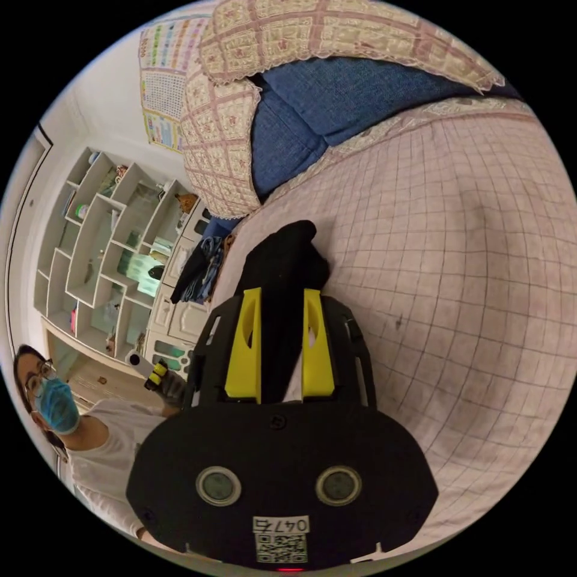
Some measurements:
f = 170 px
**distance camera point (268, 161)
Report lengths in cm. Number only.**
47

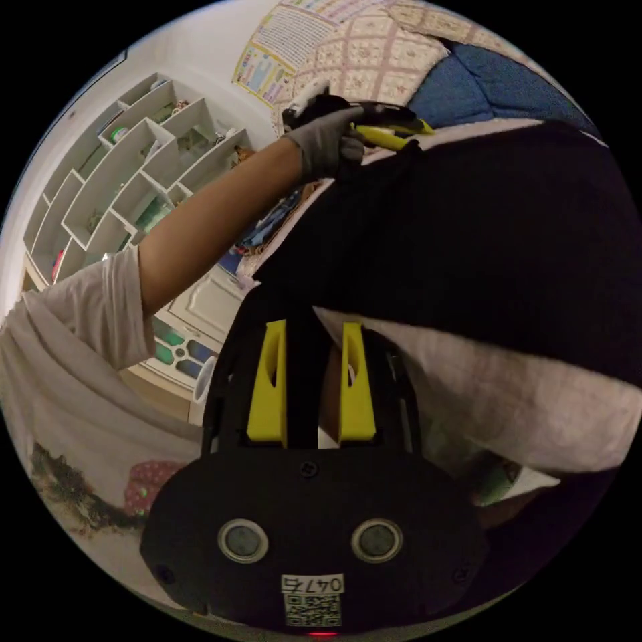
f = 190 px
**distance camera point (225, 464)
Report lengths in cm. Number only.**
4

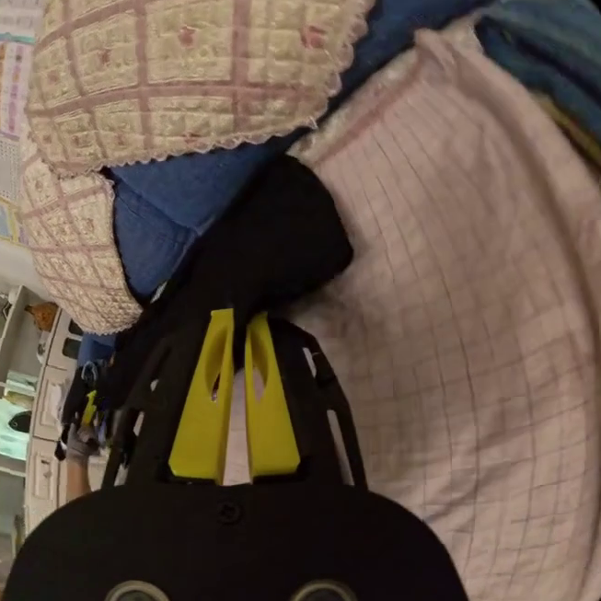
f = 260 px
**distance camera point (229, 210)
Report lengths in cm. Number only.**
48

